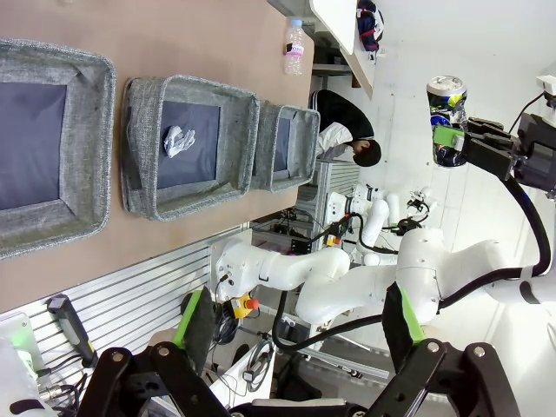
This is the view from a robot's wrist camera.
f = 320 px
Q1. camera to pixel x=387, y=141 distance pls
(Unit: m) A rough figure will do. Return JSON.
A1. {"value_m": 3.35}

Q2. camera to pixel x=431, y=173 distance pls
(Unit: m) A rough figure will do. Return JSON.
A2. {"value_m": 3.21}

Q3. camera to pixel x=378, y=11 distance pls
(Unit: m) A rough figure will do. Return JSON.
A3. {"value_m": 2.11}

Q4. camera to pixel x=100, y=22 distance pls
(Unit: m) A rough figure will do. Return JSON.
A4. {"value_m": 0.34}

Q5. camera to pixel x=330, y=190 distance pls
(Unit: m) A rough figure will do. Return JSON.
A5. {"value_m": 2.10}

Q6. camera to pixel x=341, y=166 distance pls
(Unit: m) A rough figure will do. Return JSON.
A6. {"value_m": 2.28}

